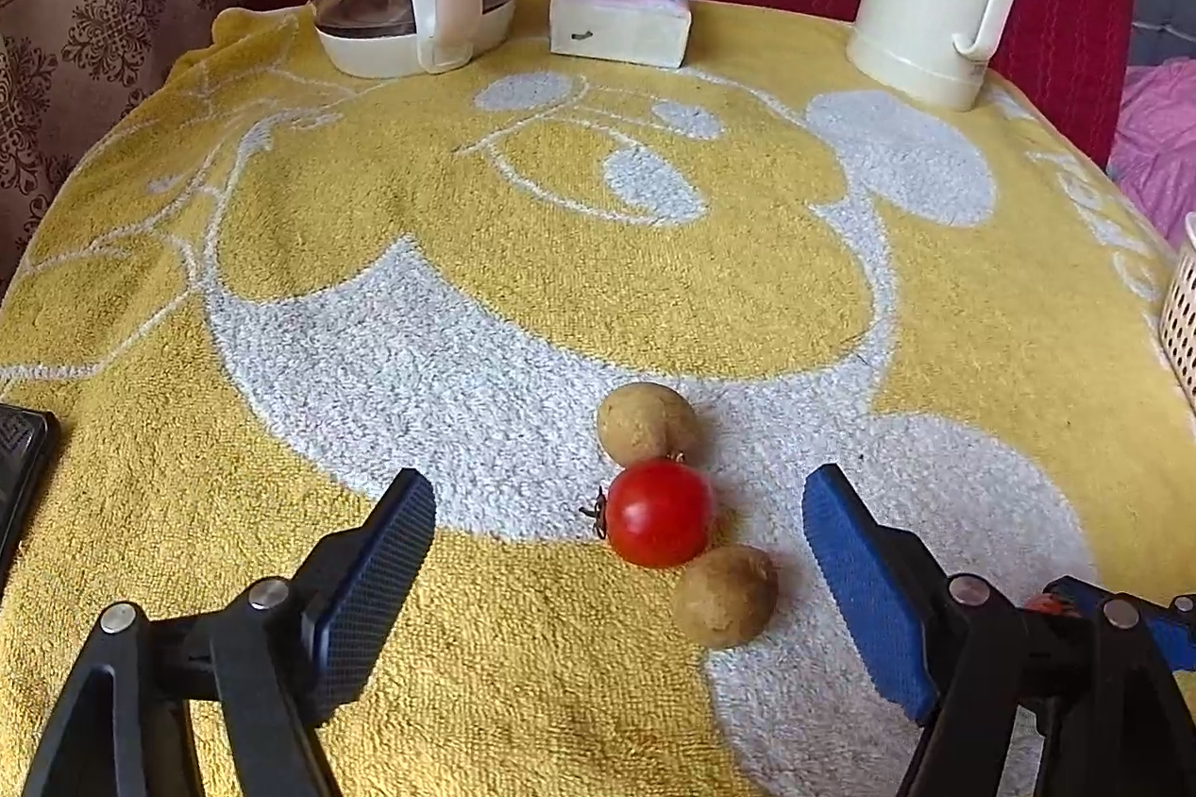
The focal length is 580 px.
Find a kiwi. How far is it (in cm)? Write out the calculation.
Pixel: (648, 424)
Opposite edges: (596, 427), (700, 419)
Span in the image = √((700 − 596)² + (427 − 419)²) = 104 px
Physical span ≈ 3.0 cm
Distance = focal length × physical span / span in the image = 580 × 3.0 / 104 = 16.7 cm
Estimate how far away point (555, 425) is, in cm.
17.8
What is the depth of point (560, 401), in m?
0.184
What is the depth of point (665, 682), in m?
0.126
